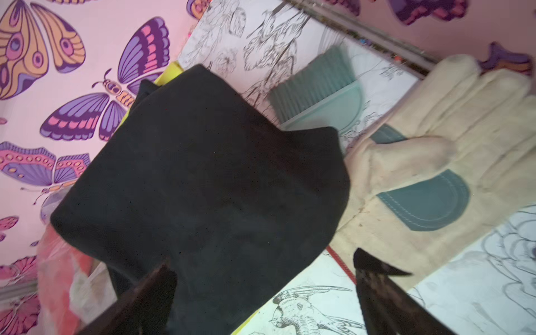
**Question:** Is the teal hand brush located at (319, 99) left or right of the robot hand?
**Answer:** Right.

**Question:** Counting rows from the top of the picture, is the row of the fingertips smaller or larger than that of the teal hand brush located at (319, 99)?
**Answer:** Larger.

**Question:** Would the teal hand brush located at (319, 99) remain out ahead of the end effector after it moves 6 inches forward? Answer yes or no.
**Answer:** Yes.

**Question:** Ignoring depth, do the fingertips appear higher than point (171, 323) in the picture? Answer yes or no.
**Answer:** Yes.

